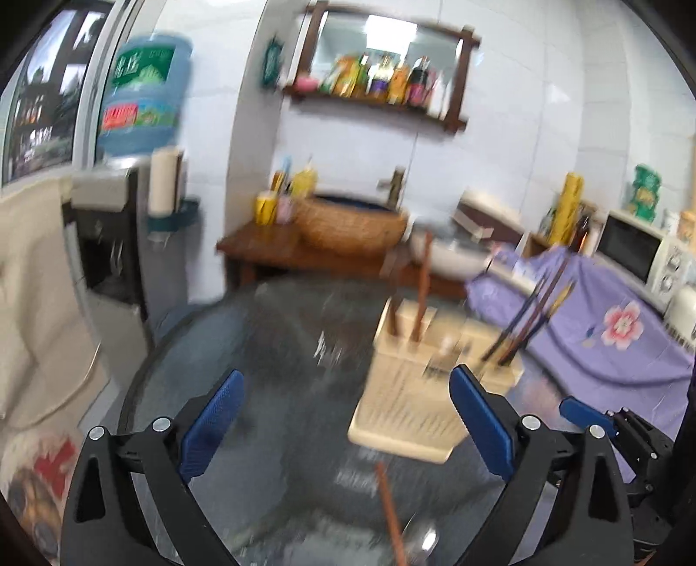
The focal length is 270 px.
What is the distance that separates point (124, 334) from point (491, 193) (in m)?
1.59

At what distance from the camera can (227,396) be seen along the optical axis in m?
0.09

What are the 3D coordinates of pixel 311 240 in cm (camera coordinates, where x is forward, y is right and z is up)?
(82.5, -11.5, 16.4)

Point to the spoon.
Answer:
(421,540)

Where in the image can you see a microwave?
(630, 252)

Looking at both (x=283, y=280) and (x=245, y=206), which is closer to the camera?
(x=283, y=280)

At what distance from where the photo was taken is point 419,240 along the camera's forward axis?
31.25 inches

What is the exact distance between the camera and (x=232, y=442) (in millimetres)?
251

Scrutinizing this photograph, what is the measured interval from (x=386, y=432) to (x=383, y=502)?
0.09 meters

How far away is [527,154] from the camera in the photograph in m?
0.93

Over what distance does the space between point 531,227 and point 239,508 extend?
1487 millimetres

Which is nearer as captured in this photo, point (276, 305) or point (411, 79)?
point (276, 305)

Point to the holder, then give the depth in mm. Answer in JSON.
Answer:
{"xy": [409, 392], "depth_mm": 233}

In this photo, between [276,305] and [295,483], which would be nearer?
[295,483]

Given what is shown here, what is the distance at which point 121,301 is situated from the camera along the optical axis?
620mm

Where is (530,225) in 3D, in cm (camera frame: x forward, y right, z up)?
(109.0, 92.8, 34.0)

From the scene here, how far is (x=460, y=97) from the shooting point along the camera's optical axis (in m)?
0.83

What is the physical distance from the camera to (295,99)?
892 mm

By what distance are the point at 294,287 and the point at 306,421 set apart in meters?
0.35

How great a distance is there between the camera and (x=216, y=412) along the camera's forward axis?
0.08 m
